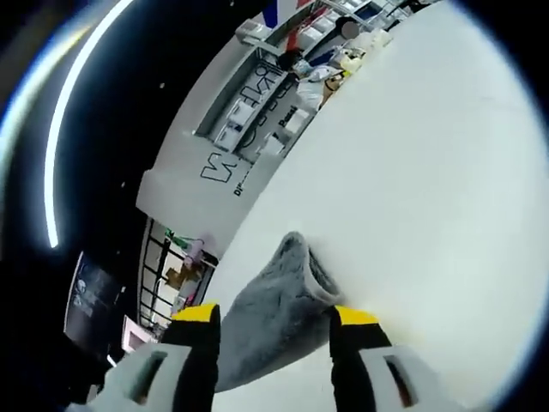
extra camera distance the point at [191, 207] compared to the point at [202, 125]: 2.8 ft.
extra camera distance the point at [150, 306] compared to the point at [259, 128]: 6.0 ft.
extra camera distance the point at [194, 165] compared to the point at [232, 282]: 6.8 ft.
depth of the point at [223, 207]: 9.4 ft.
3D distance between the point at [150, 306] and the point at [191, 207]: 13.9 ft.
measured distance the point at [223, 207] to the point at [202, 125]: 4.5 ft.
